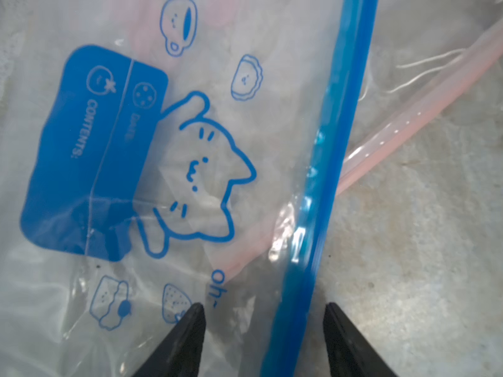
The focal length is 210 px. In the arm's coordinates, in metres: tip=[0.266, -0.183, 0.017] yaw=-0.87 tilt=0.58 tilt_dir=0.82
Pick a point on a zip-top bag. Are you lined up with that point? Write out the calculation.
Zip-top bag: pixel (196, 183)
Going straight down, the gripper lands at: (266, 308)
Offset right in the image ≈ -0.034 m
Offset up in the image ≈ 0.055 m
Image right, in the arm's axes = (cos(yaw), sin(yaw)) = (cos(-0.87), sin(-0.87)) = (0.645, -0.764)
Image up, in the arm's axes = (-sin(yaw), cos(yaw)) = (0.764, 0.645)
Move = offset right × image right + offset up × image up = -0.034 × (0.645, -0.764) + 0.055 × (0.764, 0.645) = (0.020, 0.061) m
New position = tip + move = (0.266, -0.183) + (0.020, 0.061) = (0.286, -0.122) m
Length of the move = √(0.020² + 0.061²) = 0.064 m
Lined up (within 0.02 m)? 0.064 ≥ 0.02, so no
